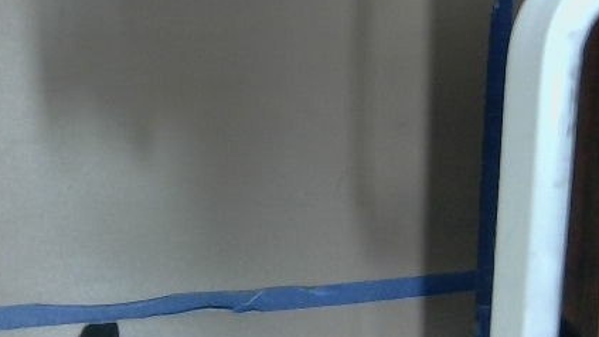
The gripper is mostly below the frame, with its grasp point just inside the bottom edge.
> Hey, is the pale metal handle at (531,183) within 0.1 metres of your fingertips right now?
Yes.
